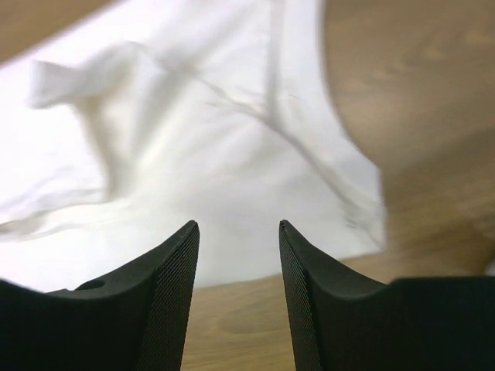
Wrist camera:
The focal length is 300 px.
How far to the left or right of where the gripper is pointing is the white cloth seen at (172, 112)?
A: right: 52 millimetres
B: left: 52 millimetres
B
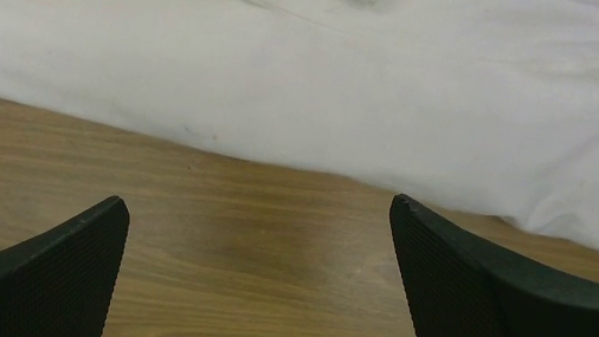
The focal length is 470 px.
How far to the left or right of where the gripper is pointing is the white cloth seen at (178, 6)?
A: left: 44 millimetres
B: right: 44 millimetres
A
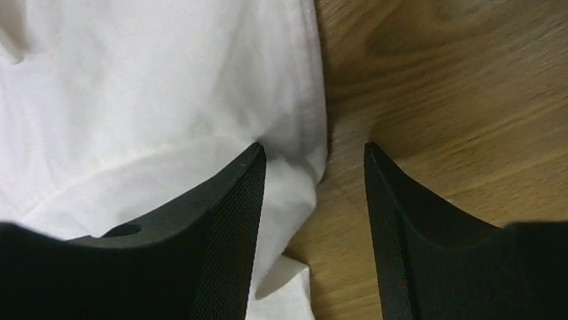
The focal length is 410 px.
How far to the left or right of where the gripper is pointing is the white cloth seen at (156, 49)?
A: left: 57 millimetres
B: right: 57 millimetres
A
